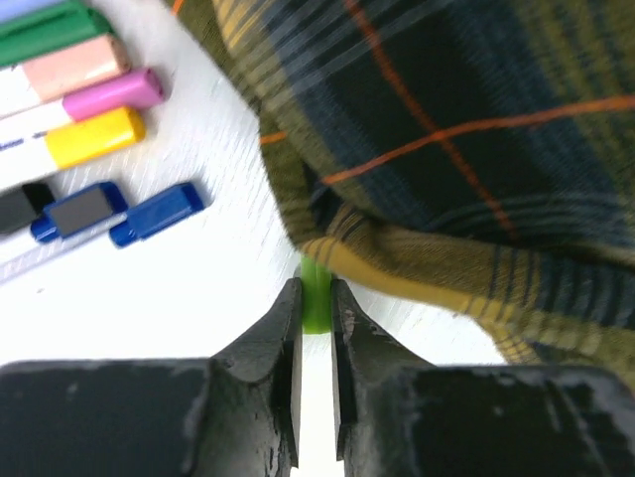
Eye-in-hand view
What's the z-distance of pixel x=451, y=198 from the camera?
87mm

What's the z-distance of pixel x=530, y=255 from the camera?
85mm

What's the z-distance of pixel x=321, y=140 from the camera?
87mm

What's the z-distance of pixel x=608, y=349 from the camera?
82mm

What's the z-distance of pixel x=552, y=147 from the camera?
64mm

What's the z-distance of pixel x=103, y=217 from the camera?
133mm

